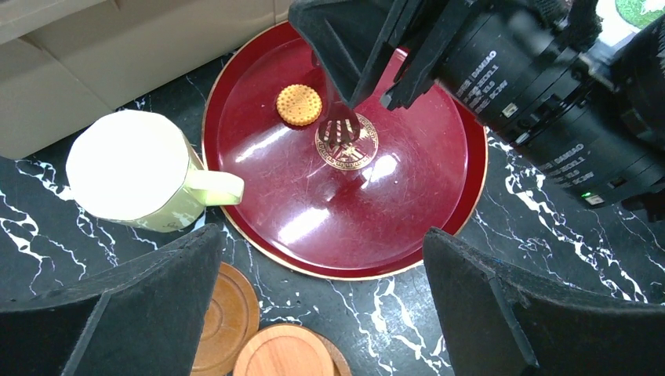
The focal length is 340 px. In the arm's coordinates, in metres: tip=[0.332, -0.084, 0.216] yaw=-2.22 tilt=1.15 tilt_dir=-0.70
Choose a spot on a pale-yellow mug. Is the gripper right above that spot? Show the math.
Pale-yellow mug: pixel (144, 186)
Going straight down, the gripper lands at: (301, 260)
Offset right in the image: about -0.115 m
Offset up in the image: about 0.043 m
Image right, in the arm's axes = (cos(yaw), sin(yaw)) = (cos(-2.22), sin(-2.22)) = (-0.605, -0.797)
Image up, in the arm's axes = (-sin(yaw), cos(yaw)) = (0.797, -0.605)
Move = offset right * image right + offset up * image up = -0.115 * (-0.605, -0.797) + 0.043 * (0.797, -0.605) = (0.104, 0.066) m
Goal = tip + move = (0.332, -0.084) + (0.104, 0.066) = (0.436, -0.018) m
Length of the move = sqrt(0.104^2 + 0.066^2) = 0.123 m
Lined up (within 0.02 m)? 0.123 >= 0.02, so no
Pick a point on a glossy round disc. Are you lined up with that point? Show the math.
Glossy round disc: pixel (340, 207)
Going straight down, the gripper lands at: (301, 260)
Offset right in the image: about 0.040 m
Offset up in the image: about 0.055 m
Image right, in the arm's axes = (cos(yaw), sin(yaw)) = (cos(-2.22), sin(-2.22)) = (-0.605, -0.797)
Image up, in the arm's axes = (-sin(yaw), cos(yaw)) = (0.797, -0.605)
Move = offset right * image right + offset up * image up = 0.040 * (-0.605, -0.797) + 0.055 * (0.797, -0.605) = (0.020, -0.065) m
Goal = tip + move = (0.332, -0.084) + (0.020, -0.065) = (0.352, -0.149) m
Length of the move = sqrt(0.020^2 + (-0.065)^2) = 0.068 m
Lined up (within 0.02 m)? 0.068 >= 0.02, so no
